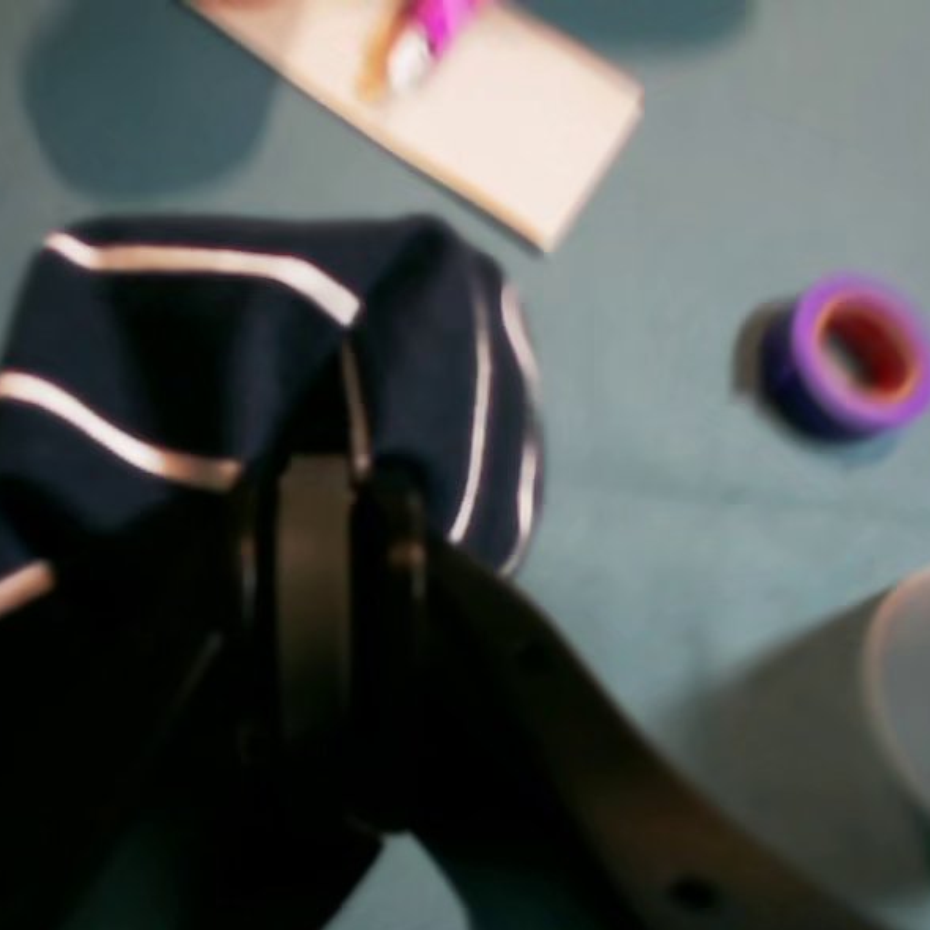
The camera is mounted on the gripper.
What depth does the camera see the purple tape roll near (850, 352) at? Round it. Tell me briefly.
The depth is 28 centimeters.

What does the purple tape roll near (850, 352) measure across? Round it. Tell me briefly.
Roughly 5 centimeters.

